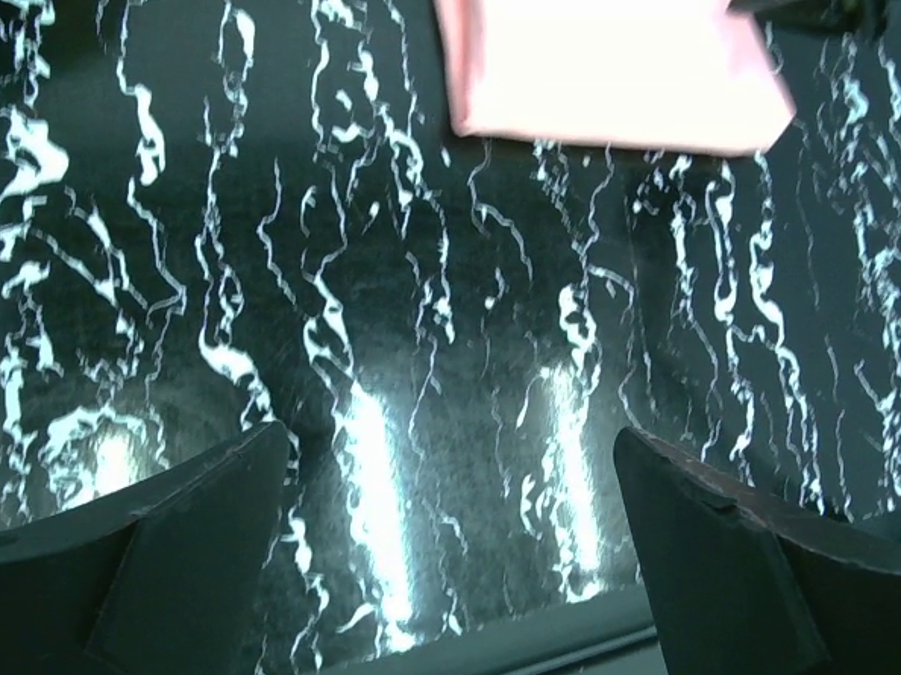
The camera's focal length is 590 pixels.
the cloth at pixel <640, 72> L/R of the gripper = right
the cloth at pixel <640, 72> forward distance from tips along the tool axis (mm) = 310
